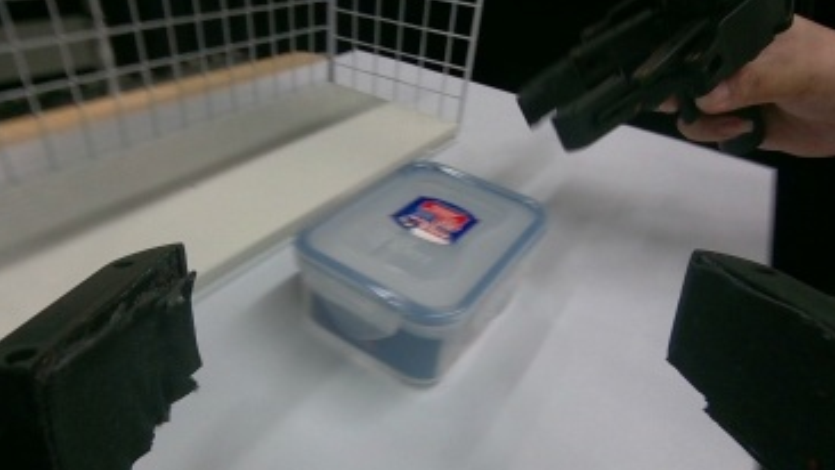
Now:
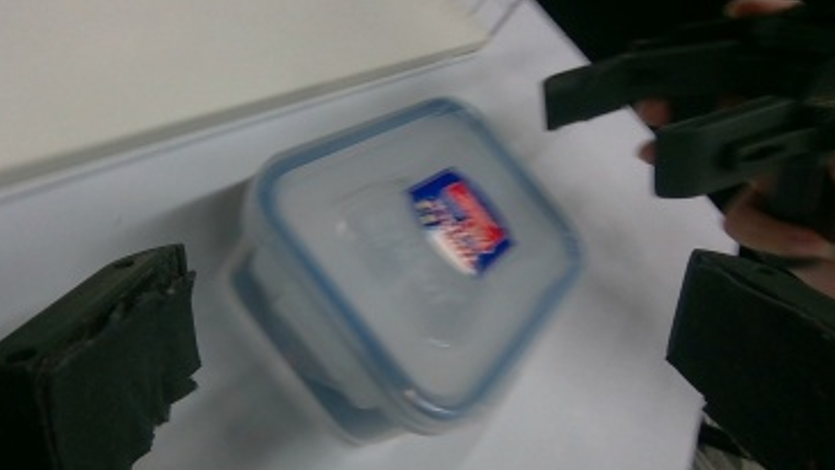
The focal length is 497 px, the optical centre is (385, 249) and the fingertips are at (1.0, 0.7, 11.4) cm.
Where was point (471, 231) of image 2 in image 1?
[442, 222]
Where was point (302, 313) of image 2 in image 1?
[337, 292]
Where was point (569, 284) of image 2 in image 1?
[535, 229]
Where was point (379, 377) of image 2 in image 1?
[394, 307]
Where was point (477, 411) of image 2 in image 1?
[479, 312]
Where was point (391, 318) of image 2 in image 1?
[395, 277]
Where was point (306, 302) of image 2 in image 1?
[341, 286]
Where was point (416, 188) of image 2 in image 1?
[398, 212]
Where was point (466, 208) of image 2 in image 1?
[434, 213]
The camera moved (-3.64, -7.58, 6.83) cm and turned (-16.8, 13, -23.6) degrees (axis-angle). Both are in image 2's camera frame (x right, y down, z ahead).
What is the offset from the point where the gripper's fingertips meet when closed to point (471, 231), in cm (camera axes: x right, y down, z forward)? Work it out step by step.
Match in image 1: (442, 222)
Lens distortion: small
Without the rotation = (442, 222) rotated by (16.8, -13, 23.6) degrees = (369, 76)
Disparity in y = 76 − 231 = -155 px
Pixels from centre = 76 − 249 = -173 px
Depth = (focal length × move down − pixels from centre × move ahead) ÷ disparity = (497 × (-7.58) − (-173) × 6.83) ÷ (-155) = (-3767.26 − (-1181.59)) ÷ (-155) = -2585.67 ÷ (-155) = 16.7 cm
Right of the camera = (x − centre x) × depth ÷ focal length = (471 − 385) × 16.7 ÷ 497 = 2.9 cm
Down from the camera = (y − centre y) × depth ÷ focal length = (231 − 249) × 16.7 ÷ 497 = -0.6 cm
Offset = (right, down, depth) − fingertips = (2.9, -0.6, 16.7) − (1.0, 0.7, 11.4) = (1.9, -1.3, 5.3) cm
Between the fingers? no
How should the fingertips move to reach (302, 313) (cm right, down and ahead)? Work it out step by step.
Match in image 1: (337, 292)
Lens distortion: small
Without the rotation = (337, 292) rotated by (16.8, -13, 23.6) degrees = (235, 97)
Disparity in y = 97 − 313 = -216 px
Pixels from centre = 97 − 249 = -152 px
Depth = (focal length × move down − pixels from centre × move ahead) ÷ disparity = (497 × (-7.58) − (-152) × 6.83) ÷ (-216) = (-3767.26 − (-1038.16)) ÷ (-216) = -2729.1 ÷ (-216) = 12.6 cm
Right of the camera = (x − centre x) × depth ÷ focal length = (302 − 385) × 12.6 ÷ 497 = -2.1 cm
Down from the camera = (y − centre y) × depth ÷ focal length = (313 − 249) × 12.6 ÷ 497 = 1.6 cm
Offset = (right, down, depth) − fingertips = (-2.1, 1.6, 12.6) − (1.0, 0.7, 11.4) = (-3.1, 0.9, 1.2) cm
Between the fingers? maybe
